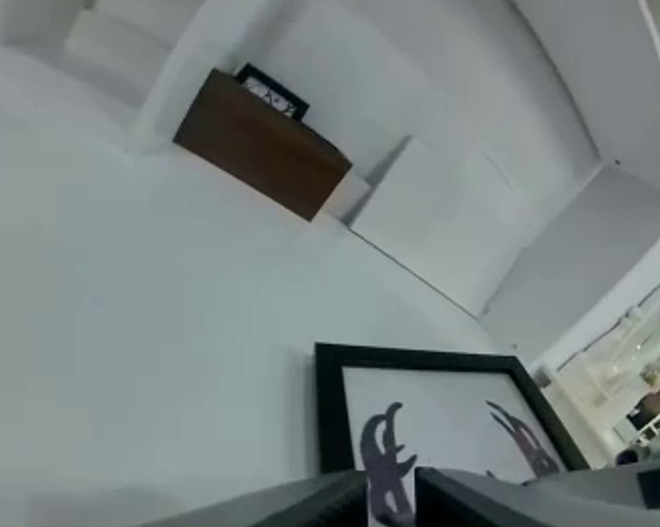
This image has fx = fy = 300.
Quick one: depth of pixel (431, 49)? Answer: about 45 centimeters
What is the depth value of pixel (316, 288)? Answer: about 28 centimeters
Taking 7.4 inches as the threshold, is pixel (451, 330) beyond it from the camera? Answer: yes
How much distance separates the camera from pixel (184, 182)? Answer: about 29 centimeters
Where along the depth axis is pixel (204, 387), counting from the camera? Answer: about 13 centimeters
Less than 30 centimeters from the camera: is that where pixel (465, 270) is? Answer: no
